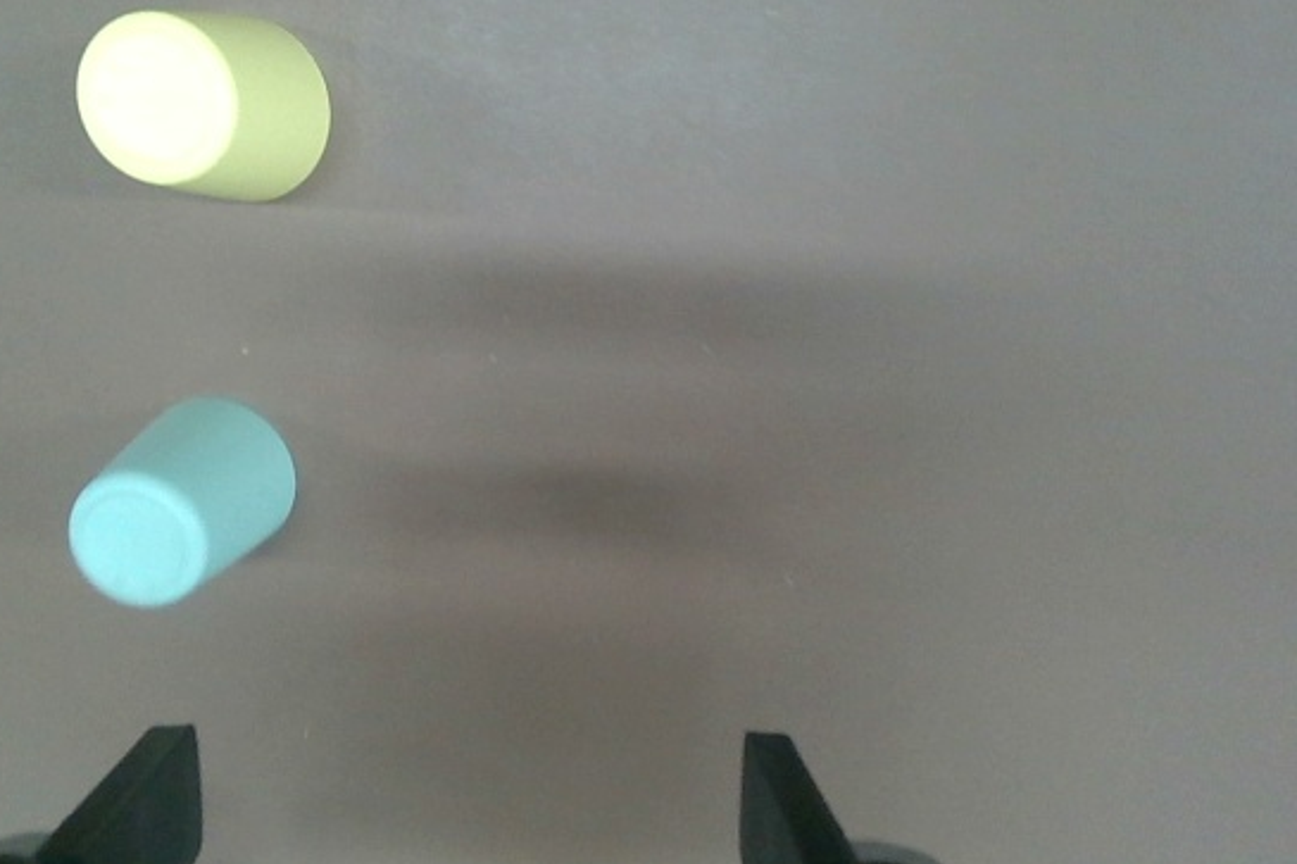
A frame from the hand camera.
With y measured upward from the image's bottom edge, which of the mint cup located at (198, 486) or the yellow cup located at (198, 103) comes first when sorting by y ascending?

the mint cup

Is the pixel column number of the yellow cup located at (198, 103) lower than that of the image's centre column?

yes

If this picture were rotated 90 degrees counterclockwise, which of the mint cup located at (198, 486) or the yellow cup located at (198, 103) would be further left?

the yellow cup

